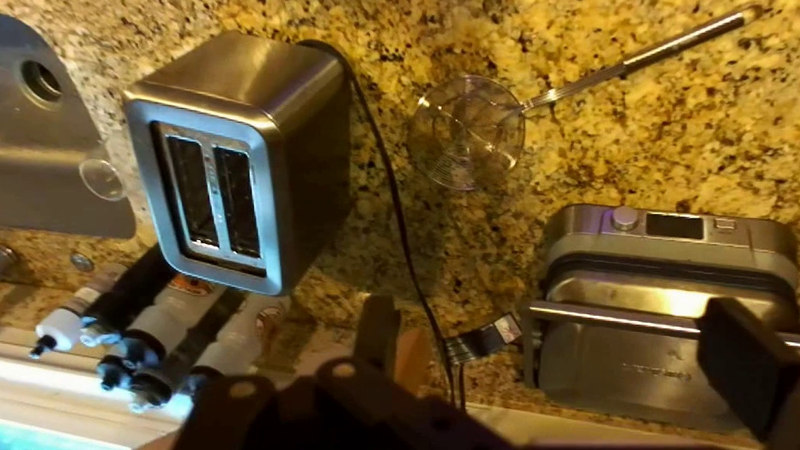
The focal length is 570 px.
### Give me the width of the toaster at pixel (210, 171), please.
10.1 inches

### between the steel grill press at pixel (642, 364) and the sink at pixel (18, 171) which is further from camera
the sink

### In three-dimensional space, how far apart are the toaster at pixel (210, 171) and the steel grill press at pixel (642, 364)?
21.9 inches

